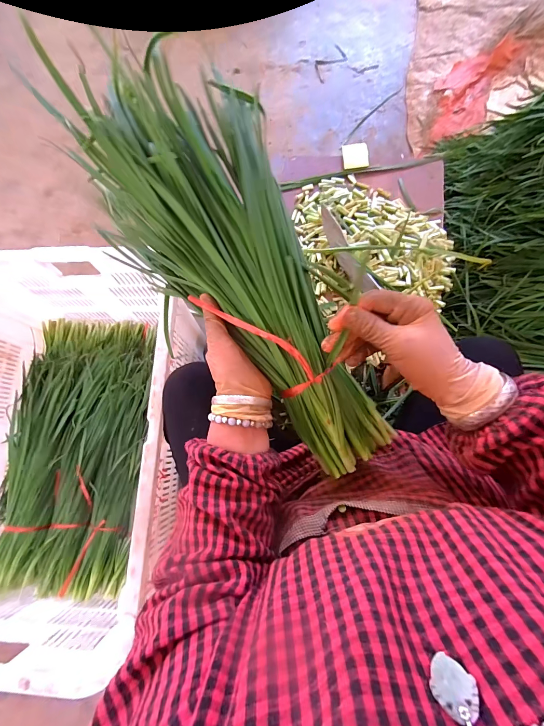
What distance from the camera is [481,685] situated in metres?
0.150

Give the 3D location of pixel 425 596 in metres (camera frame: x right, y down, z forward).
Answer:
(0.097, 0.148, 0.194)

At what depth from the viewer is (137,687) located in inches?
8.70

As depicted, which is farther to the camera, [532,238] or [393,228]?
[532,238]

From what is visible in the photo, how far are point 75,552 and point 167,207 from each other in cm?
68.7

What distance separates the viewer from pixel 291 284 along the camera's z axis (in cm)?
31.6

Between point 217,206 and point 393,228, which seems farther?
point 393,228

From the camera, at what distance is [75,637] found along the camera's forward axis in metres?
0.478

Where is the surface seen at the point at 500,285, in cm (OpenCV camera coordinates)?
(54.9, -18.6, 74.1)

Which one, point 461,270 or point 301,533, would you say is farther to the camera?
point 461,270

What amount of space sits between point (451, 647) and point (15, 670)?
58.7 cm

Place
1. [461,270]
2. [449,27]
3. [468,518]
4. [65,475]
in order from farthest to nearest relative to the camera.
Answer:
[449,27]
[461,270]
[65,475]
[468,518]

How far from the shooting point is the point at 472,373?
0.873 ft

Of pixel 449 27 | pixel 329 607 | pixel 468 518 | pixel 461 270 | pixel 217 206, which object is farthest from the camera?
pixel 449 27

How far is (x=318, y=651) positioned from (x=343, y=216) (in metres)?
0.631

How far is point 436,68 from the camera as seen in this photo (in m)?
1.155

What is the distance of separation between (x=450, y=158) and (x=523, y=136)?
25.7cm

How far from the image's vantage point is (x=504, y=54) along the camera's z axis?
43.76 inches

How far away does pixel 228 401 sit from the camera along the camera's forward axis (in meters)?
0.320

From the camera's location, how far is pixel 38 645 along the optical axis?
1.523 feet

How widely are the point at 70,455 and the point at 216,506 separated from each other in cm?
52.6

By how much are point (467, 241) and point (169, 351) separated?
0.774m

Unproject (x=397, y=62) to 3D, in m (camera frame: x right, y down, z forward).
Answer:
(0.494, -1.186, 1.212)
